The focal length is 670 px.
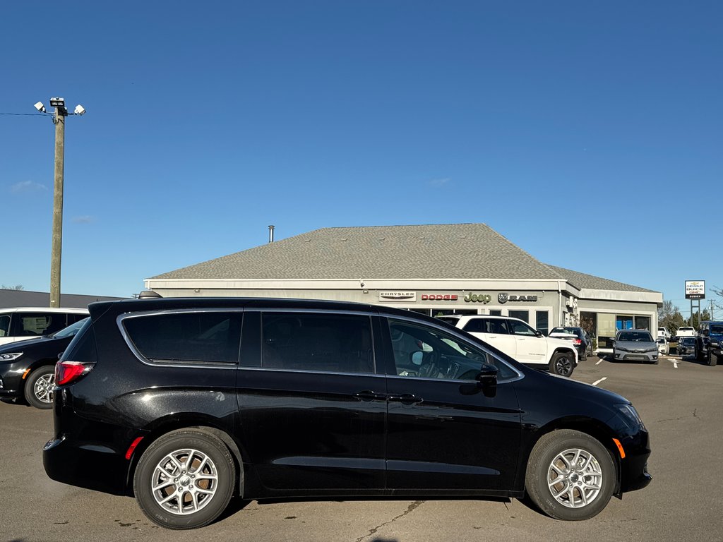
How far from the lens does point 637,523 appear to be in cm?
542

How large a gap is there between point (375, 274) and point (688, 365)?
15.2m

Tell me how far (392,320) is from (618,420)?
2.04m

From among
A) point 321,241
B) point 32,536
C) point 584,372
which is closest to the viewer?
point 32,536

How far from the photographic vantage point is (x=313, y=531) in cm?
514

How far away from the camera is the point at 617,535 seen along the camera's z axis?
5.12 metres

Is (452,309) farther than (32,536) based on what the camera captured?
Yes

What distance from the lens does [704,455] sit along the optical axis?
26.7 ft

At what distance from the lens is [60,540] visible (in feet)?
15.9

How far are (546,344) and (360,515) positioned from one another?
15435mm

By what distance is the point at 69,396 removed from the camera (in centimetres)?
520

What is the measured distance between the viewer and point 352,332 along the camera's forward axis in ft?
18.2

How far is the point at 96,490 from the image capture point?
5141mm

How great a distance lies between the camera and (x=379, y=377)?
534 cm

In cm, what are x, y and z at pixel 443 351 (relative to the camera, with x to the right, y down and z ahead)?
(68, 67, 565)

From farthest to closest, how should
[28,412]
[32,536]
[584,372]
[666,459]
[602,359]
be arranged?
[602,359] → [584,372] → [28,412] → [666,459] → [32,536]

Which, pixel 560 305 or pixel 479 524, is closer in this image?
pixel 479 524

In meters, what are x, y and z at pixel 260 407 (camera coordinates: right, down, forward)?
(-0.77, 1.05, 5.18)

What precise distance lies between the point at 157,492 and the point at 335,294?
30.2m

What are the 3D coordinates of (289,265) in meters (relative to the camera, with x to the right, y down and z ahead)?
(-3.97, -0.29, 36.94)

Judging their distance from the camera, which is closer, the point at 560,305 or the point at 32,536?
the point at 32,536

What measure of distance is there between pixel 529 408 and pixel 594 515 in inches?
42.0

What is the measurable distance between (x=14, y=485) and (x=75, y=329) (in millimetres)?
5932
